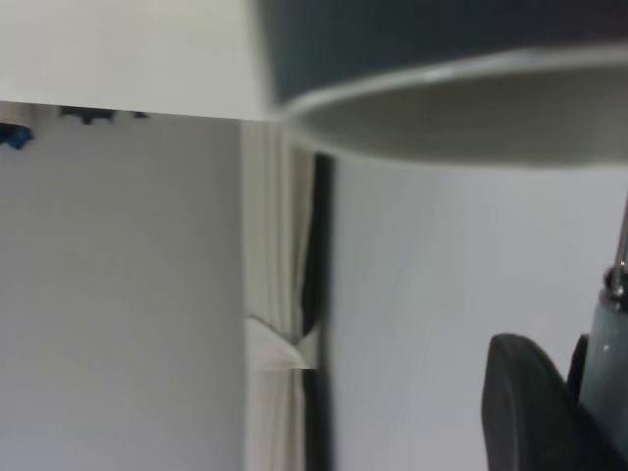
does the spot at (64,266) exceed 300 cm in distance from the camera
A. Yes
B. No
B
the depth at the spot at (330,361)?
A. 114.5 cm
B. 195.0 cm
A
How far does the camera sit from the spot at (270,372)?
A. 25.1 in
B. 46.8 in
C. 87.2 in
B
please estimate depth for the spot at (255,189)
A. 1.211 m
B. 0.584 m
A
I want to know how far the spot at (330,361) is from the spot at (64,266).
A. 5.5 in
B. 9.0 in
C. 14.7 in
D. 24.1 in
D
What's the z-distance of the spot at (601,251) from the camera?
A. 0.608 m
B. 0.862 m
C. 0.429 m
C
